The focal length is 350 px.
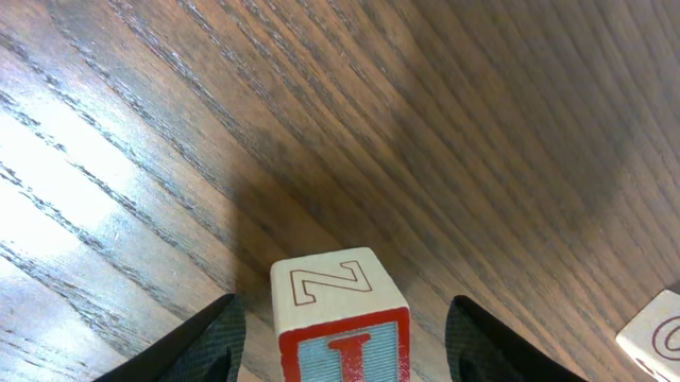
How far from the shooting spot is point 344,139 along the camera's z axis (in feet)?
0.310

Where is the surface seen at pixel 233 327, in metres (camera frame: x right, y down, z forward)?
(-0.029, 0.036, 0.090)

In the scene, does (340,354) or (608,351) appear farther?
(608,351)

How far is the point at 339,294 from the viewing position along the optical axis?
3.20 inches

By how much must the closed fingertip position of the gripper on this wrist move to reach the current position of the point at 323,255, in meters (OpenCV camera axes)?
(-0.005, -0.015, 0.004)

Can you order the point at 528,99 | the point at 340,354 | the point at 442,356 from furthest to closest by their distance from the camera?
the point at 442,356 > the point at 528,99 > the point at 340,354

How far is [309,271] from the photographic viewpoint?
0.301 ft

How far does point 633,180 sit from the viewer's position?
124 millimetres

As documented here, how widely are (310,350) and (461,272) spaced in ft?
0.212

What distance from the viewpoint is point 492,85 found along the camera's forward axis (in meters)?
0.100

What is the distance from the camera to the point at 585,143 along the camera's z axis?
0.114 meters

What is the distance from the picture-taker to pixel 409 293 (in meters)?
0.115

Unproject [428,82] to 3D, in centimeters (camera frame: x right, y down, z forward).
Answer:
(2.4, -3.0, 9.5)

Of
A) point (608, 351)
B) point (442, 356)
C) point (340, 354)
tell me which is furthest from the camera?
point (608, 351)

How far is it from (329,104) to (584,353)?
5.96 inches

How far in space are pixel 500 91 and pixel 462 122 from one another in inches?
0.58

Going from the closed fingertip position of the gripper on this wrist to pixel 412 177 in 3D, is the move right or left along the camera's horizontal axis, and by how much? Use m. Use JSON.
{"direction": "right", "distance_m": 0.022}

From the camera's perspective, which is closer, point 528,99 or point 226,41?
point 226,41

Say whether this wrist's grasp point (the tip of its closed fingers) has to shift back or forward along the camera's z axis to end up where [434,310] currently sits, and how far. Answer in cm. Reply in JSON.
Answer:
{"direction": "forward", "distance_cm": 2.4}

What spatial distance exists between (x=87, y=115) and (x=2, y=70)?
0.017m

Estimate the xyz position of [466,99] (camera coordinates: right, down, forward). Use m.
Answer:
(0.036, -0.027, 0.099)

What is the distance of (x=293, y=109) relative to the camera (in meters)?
0.089

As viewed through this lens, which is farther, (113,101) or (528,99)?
(528,99)

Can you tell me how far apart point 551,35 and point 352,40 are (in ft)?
0.198

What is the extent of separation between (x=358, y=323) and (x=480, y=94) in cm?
7.2

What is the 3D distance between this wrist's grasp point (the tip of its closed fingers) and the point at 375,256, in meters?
0.019

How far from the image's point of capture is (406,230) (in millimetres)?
107
